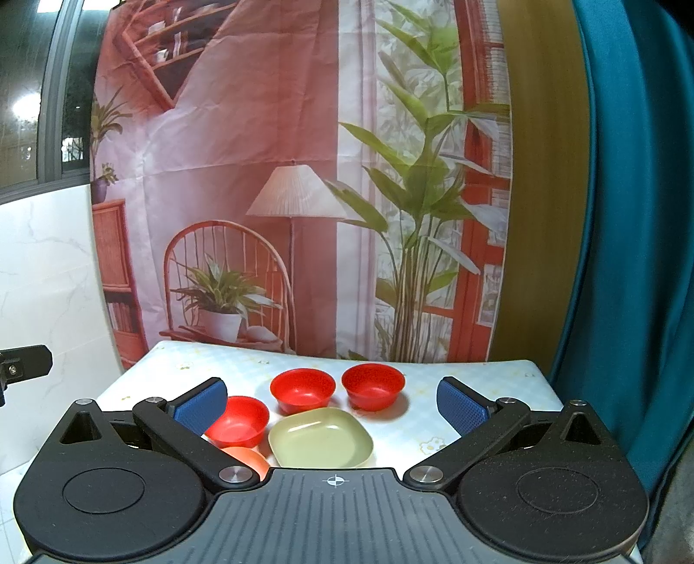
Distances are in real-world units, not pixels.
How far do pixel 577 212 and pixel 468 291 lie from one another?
379 millimetres

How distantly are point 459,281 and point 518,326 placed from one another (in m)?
0.219

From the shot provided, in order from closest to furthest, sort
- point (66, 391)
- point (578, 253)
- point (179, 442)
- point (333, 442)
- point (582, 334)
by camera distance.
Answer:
point (179, 442) < point (333, 442) < point (582, 334) < point (578, 253) < point (66, 391)

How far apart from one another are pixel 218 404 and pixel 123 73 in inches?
44.99

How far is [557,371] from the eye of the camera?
0.742 m

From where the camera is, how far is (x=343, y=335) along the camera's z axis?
83.3cm

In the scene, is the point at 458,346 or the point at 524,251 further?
the point at 458,346

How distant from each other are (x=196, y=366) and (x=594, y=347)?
3.017 feet

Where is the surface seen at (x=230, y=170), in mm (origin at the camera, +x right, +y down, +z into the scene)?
(-253, -327, 736)

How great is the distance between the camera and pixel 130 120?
2.406 ft

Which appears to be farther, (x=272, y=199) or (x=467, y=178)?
(x=272, y=199)

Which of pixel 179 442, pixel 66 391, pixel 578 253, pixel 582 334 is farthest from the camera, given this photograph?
pixel 66 391

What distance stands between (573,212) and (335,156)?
61.2 cm

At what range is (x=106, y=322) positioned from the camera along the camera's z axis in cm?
110.7

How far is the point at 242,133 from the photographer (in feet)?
2.291

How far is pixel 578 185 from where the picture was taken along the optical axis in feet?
1.991

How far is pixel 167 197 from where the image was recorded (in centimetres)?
79.7

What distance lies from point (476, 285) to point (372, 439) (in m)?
0.443

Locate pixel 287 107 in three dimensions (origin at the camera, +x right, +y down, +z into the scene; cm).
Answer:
(-10.6, -45.4, 65.7)

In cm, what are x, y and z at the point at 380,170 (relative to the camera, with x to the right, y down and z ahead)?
(10.4, -28.8, 67.0)

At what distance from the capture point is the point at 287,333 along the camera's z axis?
0.866 meters

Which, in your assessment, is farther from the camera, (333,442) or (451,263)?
(451,263)

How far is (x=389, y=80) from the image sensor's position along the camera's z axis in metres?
0.592
